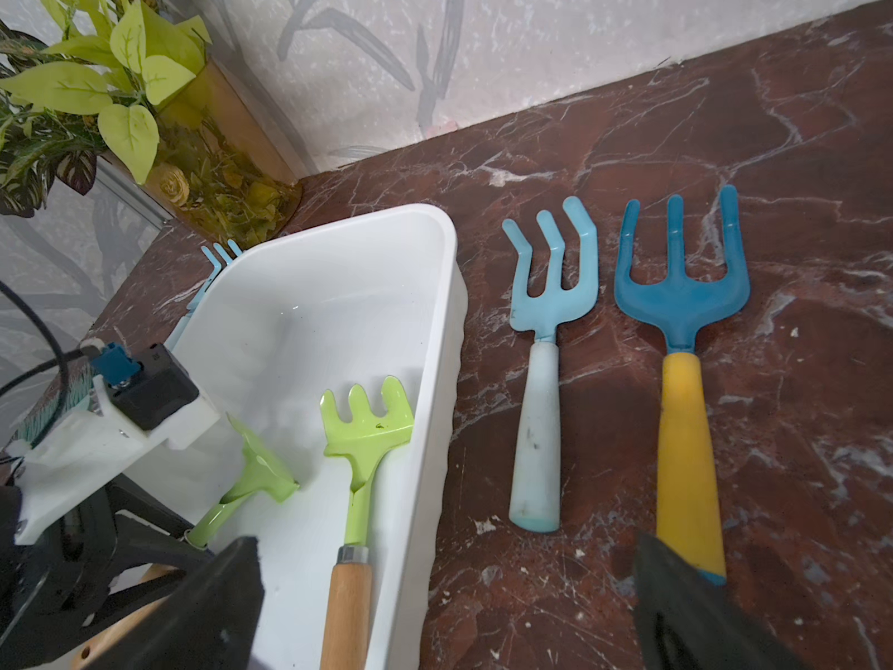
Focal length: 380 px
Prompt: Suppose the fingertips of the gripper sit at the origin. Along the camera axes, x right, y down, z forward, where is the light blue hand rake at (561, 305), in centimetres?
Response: 8.1, -7.1, 16.4

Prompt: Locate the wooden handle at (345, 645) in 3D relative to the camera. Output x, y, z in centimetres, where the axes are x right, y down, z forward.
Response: -5.0, 14.7, 19.2

